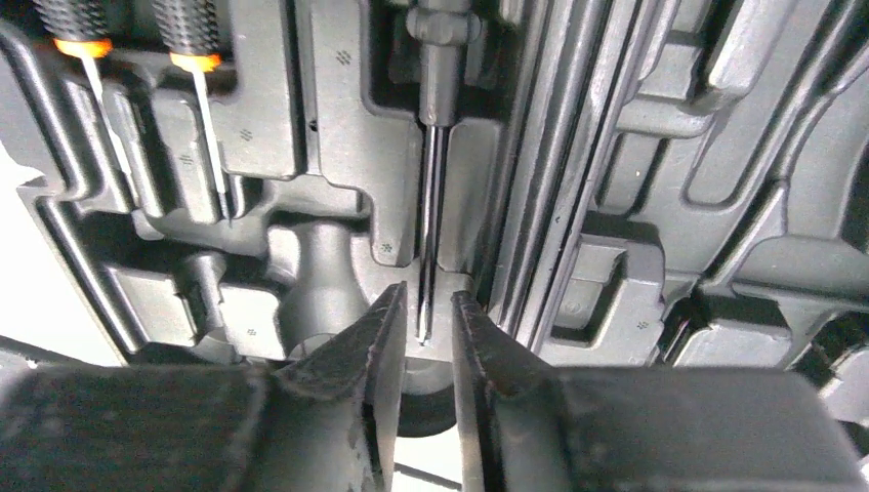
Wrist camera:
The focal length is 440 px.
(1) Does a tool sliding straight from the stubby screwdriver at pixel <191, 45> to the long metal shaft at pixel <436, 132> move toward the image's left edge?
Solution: no
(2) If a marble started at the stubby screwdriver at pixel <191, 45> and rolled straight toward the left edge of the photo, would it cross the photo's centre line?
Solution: no
